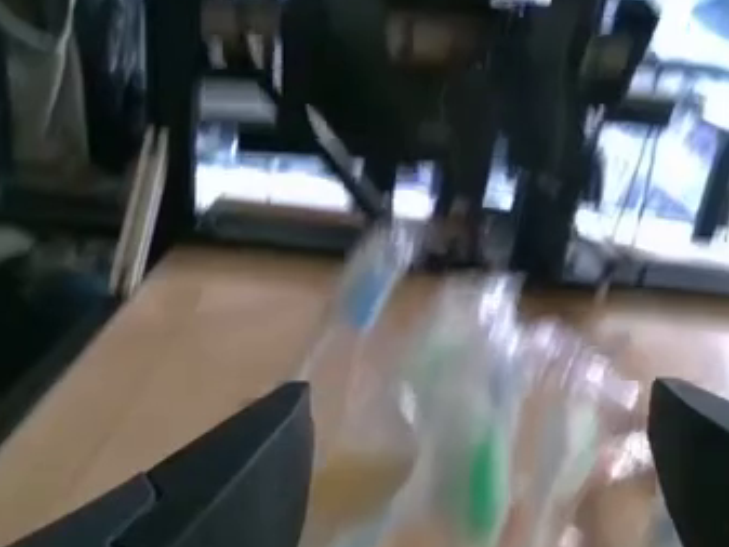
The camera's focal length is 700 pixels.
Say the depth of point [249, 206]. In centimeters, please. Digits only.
76.7

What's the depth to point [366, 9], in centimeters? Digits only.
25.7

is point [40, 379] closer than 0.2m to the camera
No

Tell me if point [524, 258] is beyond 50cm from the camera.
Yes

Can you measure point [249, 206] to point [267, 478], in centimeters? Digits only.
70.0

